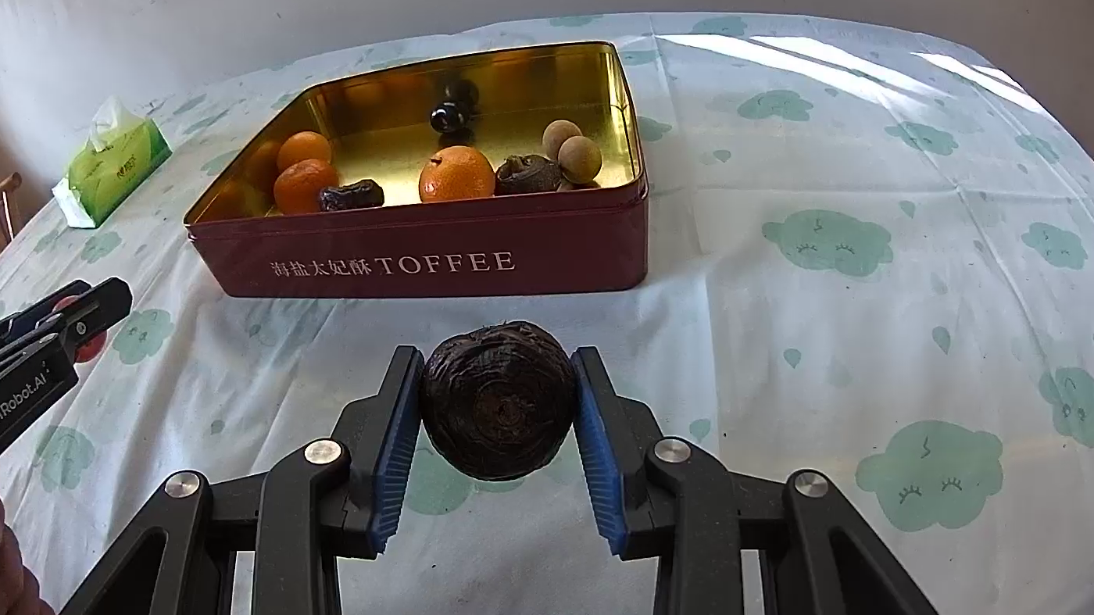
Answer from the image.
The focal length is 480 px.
If the robot picked up the dark wrinkled fruit at x=495, y=388, would it need to carry it left or right to reach the red tomato at x=91, y=349? Return JSON.

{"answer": "left"}

Suppose the fingers open to 20 millimeters. Is the dark wrinkled fruit at x=495, y=388 narrow enough to slip between them? Return JSON.

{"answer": false}

To bring the red tomato at x=91, y=349 to the small dark round fruit at x=530, y=173, is the motion to the right or to the left in the image? Return JSON.

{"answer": "right"}

From the camera's point of view, does the small dark round fruit at x=530, y=173 need to move closer or farther to get to the red tomato at x=91, y=349? Return JSON.

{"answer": "closer"}

